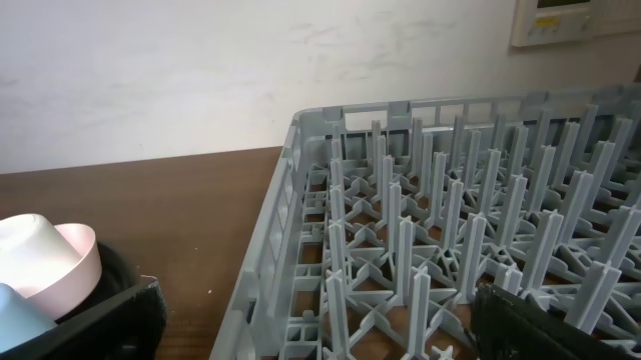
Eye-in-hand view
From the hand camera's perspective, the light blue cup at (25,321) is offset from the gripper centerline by 118 mm down.
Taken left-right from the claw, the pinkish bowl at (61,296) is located 232 mm to the left.
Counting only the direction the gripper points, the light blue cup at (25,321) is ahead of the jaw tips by 95 mm.
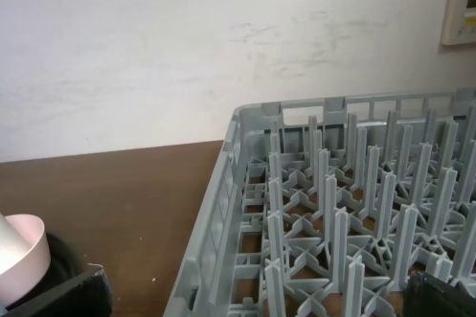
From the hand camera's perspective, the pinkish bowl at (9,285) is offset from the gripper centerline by 147 mm down.
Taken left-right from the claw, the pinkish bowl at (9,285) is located 233 mm to the left.
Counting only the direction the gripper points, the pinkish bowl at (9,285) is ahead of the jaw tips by 144 mm.
